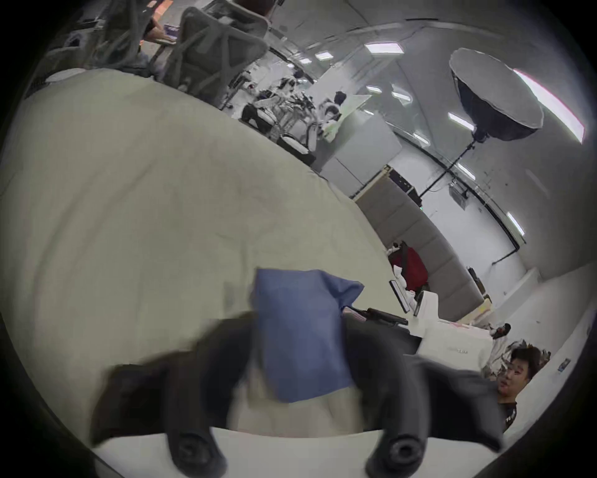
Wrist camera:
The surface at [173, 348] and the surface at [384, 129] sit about 365.9 cm from each other.
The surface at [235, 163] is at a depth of 40.7 cm.
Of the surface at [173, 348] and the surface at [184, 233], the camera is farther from the surface at [184, 233].
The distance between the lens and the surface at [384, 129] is 259.9 cm.
